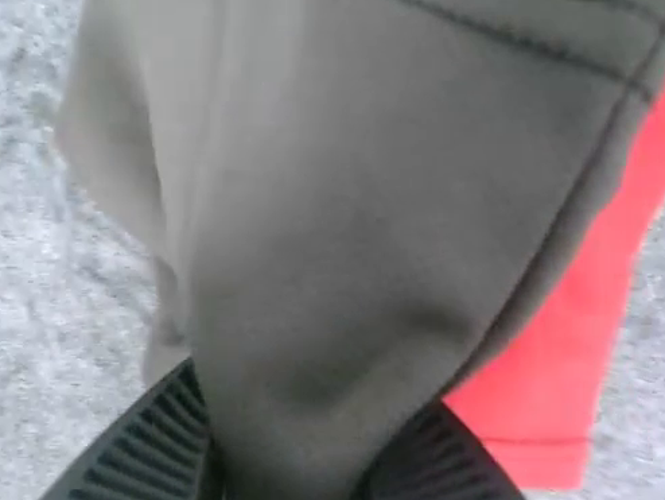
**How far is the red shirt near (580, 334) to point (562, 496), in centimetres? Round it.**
9 centimetres

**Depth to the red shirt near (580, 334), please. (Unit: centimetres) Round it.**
21 centimetres

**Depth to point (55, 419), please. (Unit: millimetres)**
241 millimetres

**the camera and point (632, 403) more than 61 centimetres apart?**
no

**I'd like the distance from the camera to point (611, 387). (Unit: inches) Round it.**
10 inches

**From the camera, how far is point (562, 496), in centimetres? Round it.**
26 centimetres

